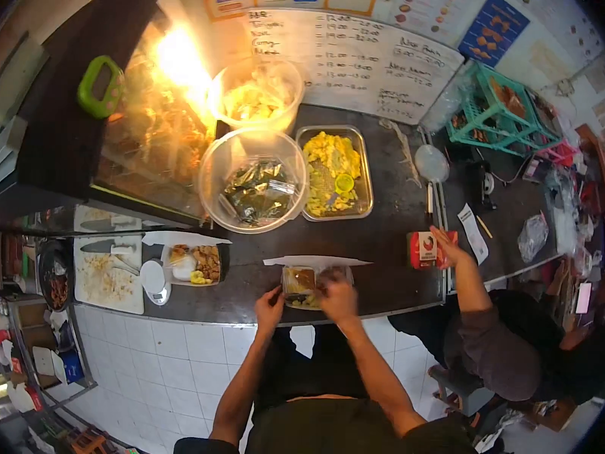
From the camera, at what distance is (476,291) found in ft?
1.410

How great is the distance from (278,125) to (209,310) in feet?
1.933

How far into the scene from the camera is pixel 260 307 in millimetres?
570

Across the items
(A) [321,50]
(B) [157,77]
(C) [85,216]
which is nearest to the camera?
(B) [157,77]

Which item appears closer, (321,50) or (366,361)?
(366,361)

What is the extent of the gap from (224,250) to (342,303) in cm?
38.7

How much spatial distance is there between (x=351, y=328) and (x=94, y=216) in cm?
94.2

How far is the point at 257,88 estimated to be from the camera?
22.97 inches

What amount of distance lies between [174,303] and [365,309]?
2.023 ft

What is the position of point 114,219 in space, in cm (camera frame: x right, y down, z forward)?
(-66.6, -2.6, 63.2)

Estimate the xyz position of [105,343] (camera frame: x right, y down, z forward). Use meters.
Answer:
(-1.611, 0.975, 1.217)

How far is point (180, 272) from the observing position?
622mm

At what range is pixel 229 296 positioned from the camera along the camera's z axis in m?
0.672

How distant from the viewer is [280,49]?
0.507 metres

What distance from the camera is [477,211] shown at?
723 mm

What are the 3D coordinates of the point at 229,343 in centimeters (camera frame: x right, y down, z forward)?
(-48.0, 77.6, 136.4)

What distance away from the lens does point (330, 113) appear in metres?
0.752

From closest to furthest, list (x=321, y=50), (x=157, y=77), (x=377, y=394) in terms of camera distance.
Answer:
(x=157, y=77) < (x=377, y=394) < (x=321, y=50)

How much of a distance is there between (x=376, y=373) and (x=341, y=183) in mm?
536

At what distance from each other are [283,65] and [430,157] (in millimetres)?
569

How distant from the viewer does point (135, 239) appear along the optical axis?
660 millimetres

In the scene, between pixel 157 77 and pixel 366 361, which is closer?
pixel 157 77

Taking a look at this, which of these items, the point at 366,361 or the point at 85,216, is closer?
the point at 366,361
